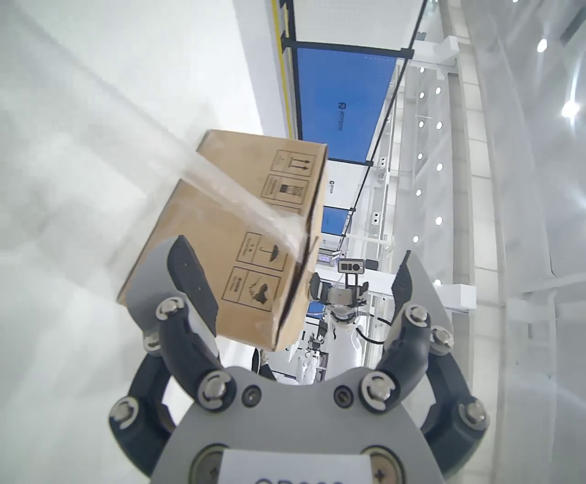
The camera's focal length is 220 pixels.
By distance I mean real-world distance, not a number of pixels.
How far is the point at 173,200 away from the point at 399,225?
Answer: My estimate is 7.93 m.
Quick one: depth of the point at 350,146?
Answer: Maybe 3.01 m.
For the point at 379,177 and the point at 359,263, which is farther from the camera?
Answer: My answer is the point at 379,177.
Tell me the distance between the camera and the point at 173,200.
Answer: Its depth is about 0.25 m.
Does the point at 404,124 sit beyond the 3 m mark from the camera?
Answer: Yep
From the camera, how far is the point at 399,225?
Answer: 7.31 m from the camera.
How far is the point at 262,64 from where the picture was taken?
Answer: It's about 1.70 m away.
